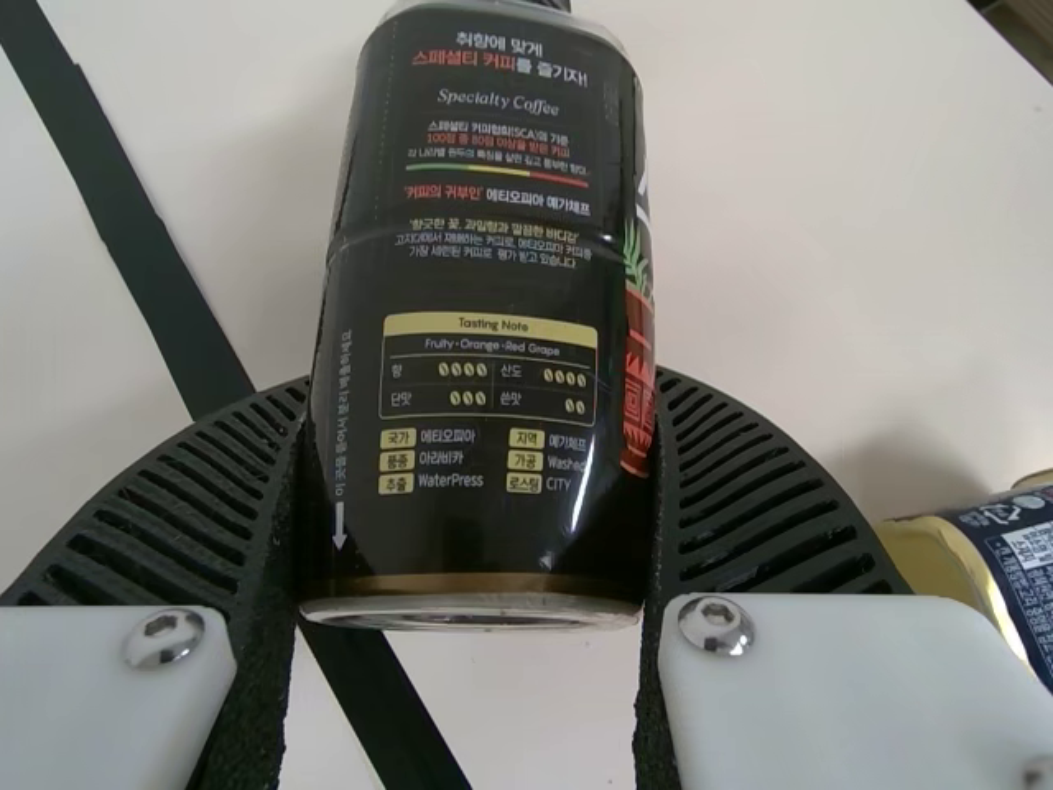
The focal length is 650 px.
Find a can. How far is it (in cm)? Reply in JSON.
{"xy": [481, 423], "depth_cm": 8.9}
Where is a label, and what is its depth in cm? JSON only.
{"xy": [1011, 527], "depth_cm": 14.5}
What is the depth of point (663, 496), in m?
0.09
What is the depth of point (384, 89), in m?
0.10
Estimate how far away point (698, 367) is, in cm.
21.1
